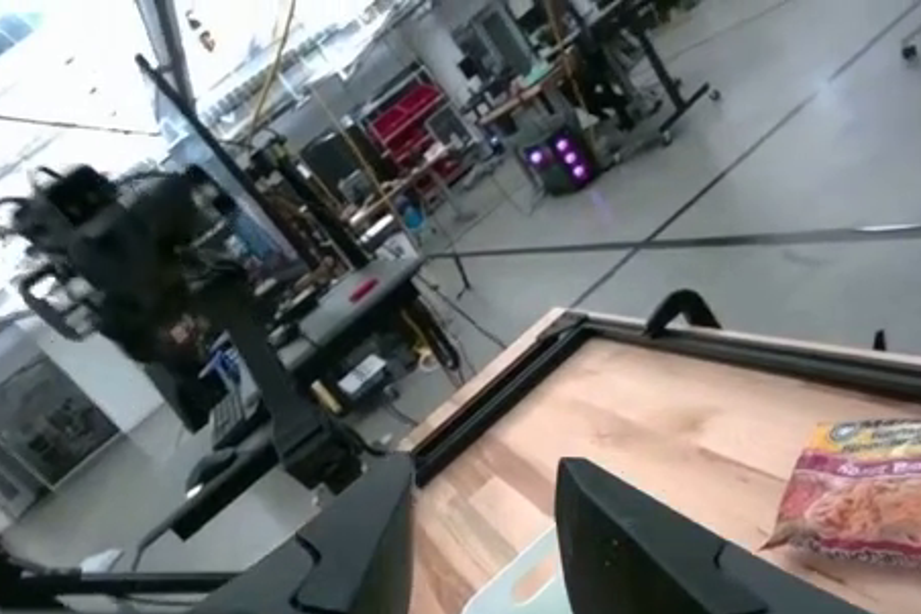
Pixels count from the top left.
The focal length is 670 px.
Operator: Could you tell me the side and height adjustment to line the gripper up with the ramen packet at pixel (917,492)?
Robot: 25.7 cm right and 13.3 cm down to line up with the ramen packet at pixel (917,492).
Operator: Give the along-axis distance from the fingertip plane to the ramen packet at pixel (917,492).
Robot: Approx. 21.7 cm.
